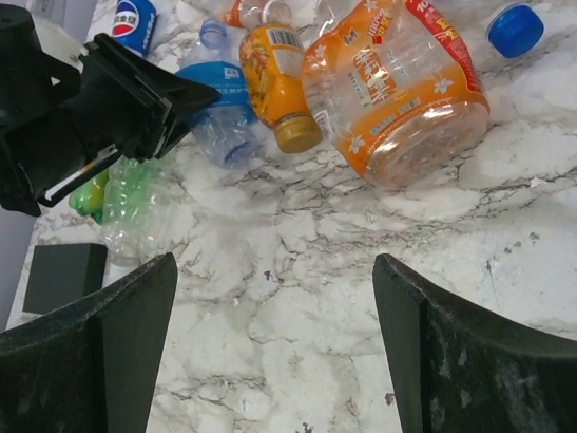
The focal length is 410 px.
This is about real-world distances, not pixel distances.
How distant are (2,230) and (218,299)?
50.0 cm

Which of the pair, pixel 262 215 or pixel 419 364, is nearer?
pixel 419 364

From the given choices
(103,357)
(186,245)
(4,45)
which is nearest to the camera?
(103,357)

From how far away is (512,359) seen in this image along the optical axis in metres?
0.057

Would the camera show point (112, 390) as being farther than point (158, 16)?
No

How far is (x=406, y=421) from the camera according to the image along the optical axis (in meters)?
0.109

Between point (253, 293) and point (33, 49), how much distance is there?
0.263 metres

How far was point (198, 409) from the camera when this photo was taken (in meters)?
0.410

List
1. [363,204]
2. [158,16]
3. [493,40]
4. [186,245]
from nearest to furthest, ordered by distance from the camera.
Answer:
[493,40] → [363,204] → [186,245] → [158,16]

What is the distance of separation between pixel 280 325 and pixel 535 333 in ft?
1.027

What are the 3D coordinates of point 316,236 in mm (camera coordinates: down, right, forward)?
(17, 26, 373)

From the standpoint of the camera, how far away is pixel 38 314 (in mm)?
580

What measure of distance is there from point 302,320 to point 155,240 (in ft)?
0.752

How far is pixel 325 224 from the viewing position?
0.371 meters

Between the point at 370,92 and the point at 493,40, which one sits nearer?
the point at 493,40

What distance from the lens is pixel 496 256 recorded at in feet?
0.940

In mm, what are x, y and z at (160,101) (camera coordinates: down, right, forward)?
(-96, -107, 343)

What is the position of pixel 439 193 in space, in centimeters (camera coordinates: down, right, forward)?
(-1.8, 11.6, 31.8)

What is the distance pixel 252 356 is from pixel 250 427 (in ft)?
0.199

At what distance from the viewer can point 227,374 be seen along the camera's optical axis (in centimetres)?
39.9

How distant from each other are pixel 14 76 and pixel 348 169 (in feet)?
0.840

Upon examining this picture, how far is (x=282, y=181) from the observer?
40.9 centimetres

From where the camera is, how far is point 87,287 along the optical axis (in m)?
0.529
